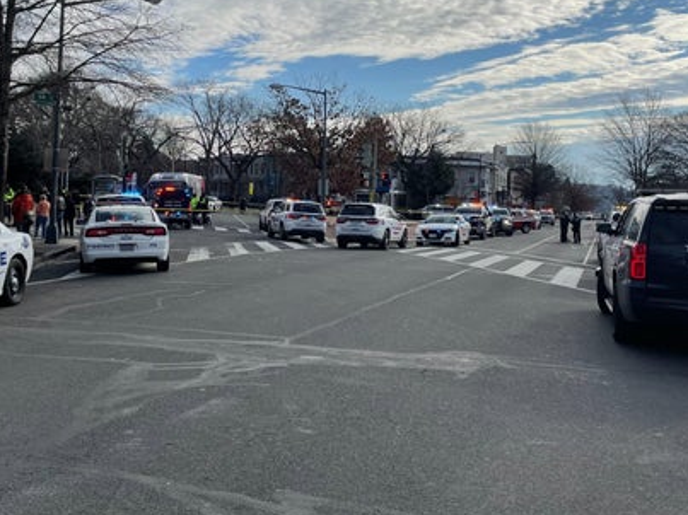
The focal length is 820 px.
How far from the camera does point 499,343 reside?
385 inches

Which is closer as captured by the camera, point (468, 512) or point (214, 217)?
point (468, 512)

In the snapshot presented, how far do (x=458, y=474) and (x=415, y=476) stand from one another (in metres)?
0.27

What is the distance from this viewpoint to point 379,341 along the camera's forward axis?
31.2 ft

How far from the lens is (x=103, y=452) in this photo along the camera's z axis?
5.23 m

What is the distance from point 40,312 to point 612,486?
868 centimetres

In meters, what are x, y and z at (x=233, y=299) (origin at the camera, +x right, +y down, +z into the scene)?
(-1.76, 0.66, 13.03)

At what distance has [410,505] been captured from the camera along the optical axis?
4.54 meters

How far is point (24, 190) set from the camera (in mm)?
23675

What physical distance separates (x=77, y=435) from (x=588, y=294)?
1233 cm

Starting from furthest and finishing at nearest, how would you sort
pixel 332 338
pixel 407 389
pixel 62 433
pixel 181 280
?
pixel 181 280
pixel 332 338
pixel 407 389
pixel 62 433

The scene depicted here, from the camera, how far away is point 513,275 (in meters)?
19.8

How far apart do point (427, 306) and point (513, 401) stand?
593 centimetres

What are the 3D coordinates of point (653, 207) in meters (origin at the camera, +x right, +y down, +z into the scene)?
(3.43, -0.57, 9.34)

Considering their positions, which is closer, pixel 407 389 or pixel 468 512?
pixel 468 512

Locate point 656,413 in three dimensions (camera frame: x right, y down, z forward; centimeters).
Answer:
(247, 123, 678)

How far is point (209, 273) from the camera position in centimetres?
1726

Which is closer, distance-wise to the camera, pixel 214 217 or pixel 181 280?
pixel 181 280

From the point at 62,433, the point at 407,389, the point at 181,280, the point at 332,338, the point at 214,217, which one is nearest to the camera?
the point at 62,433

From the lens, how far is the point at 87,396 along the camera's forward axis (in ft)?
21.8

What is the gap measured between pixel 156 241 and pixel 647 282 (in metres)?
10.8

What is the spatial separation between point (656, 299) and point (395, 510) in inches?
225

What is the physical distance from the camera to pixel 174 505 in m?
4.40
